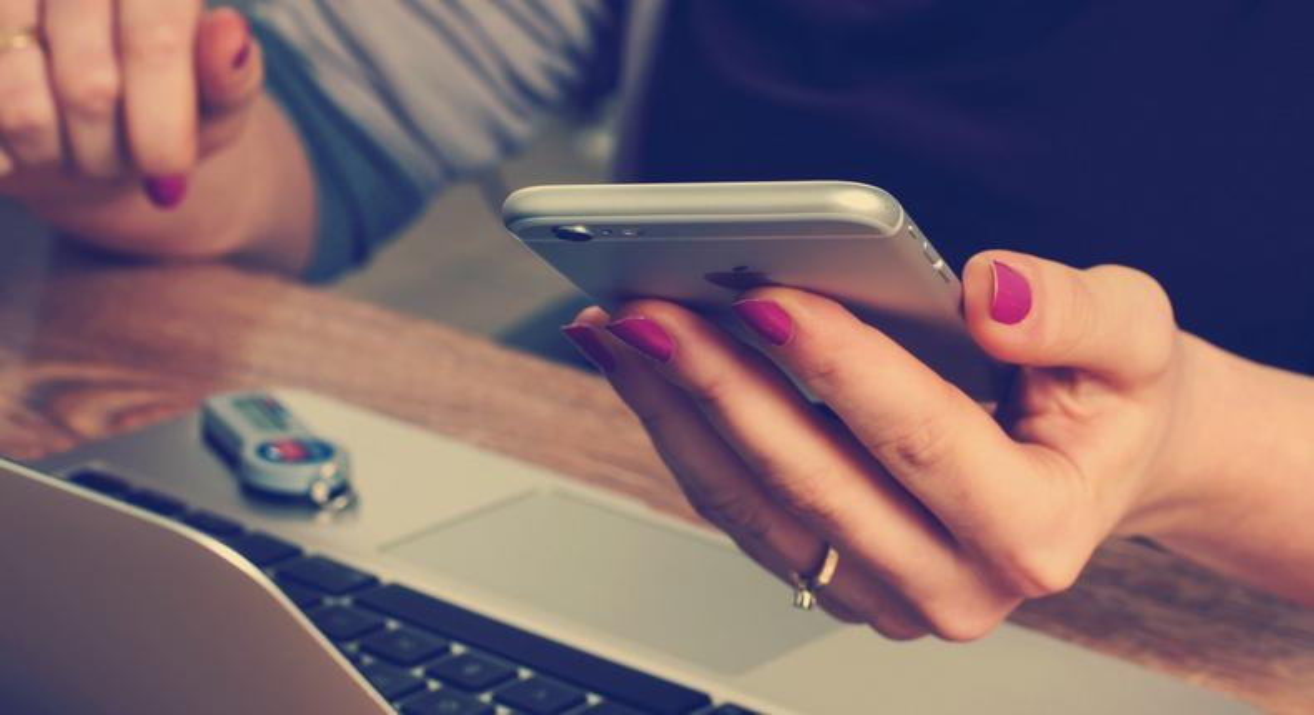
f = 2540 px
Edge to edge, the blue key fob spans 19 mm.
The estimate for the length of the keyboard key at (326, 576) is 20 mm.
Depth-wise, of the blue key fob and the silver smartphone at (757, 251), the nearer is the silver smartphone.
